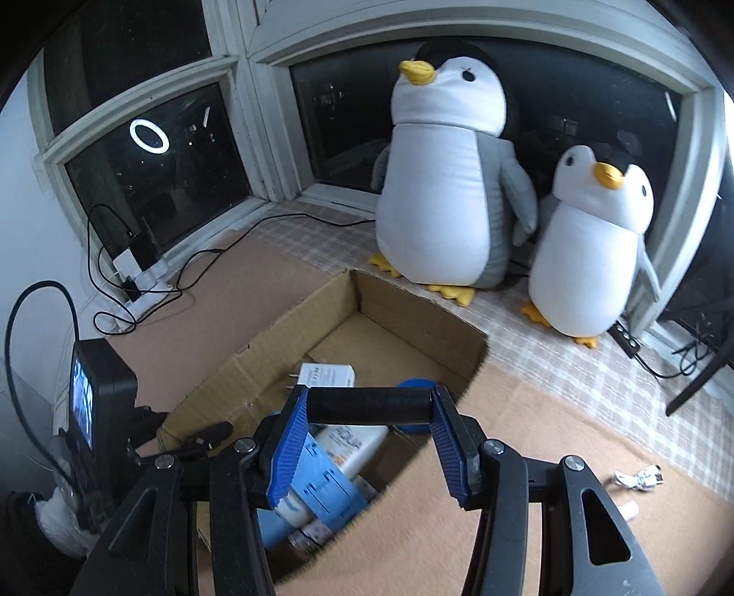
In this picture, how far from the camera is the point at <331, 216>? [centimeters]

That's 51.2cm.

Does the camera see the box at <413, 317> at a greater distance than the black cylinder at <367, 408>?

yes

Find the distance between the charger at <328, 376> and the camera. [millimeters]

248mm or so.

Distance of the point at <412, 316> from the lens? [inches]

Somewhere near 10.6in.

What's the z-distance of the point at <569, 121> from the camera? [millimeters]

I'd estimate 203mm.

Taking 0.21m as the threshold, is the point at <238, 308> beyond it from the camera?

yes

